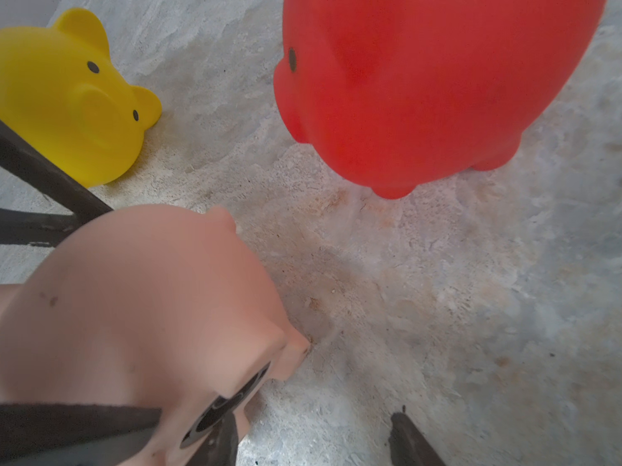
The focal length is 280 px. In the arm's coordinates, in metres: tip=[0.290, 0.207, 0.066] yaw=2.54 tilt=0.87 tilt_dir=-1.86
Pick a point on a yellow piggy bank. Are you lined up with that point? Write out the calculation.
Yellow piggy bank: pixel (42, 75)
Spot straight below the gripper: (352, 409)
Error right in the image ≈ -0.181 m
Error up in the image ≈ 0.189 m
Image right, in the arm's axes = (cos(yaw), sin(yaw)) = (cos(2.54), sin(2.54)) = (-0.824, 0.566)
Image up, in the arm's axes = (-sin(yaw), cos(yaw)) = (-0.566, -0.824)
Move = error right * image right + error up * image up = -0.181 * (-0.824, 0.566) + 0.189 * (-0.566, -0.824) = (0.042, -0.258) m
Goal = tip + move = (0.290, 0.207) + (0.042, -0.258) = (0.332, -0.051) m
Length of the move = sqrt(0.042^2 + (-0.258)^2) = 0.261 m
Lined up (within 0.02 m)? 0.261 >= 0.02, so no
